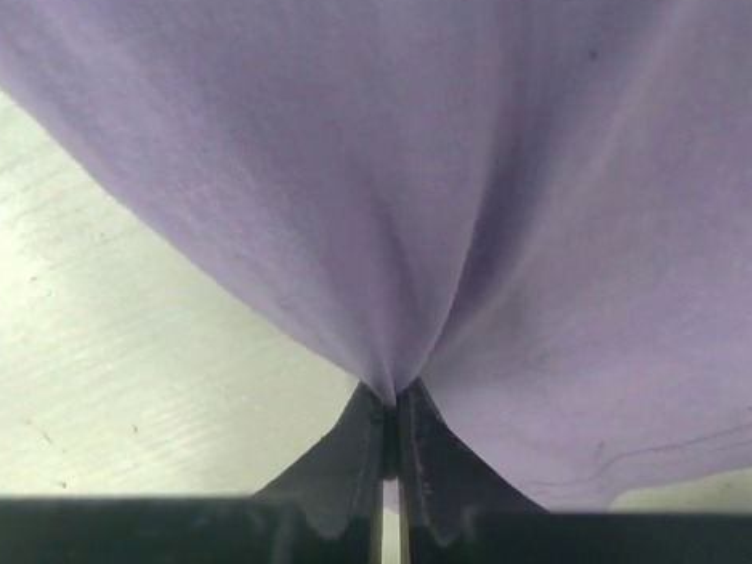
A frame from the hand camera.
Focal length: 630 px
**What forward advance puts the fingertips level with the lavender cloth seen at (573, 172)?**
approx. 0.033 metres

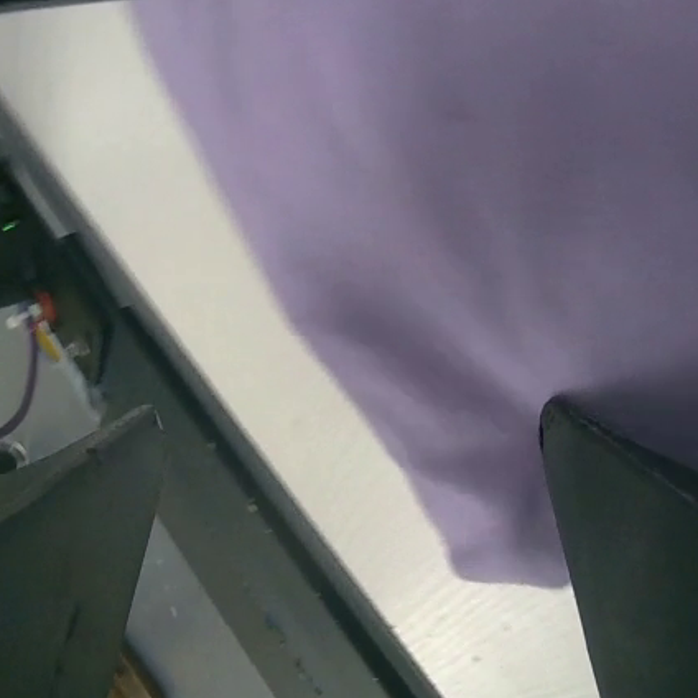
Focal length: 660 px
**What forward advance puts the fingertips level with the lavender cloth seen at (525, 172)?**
approx. 0.055 metres

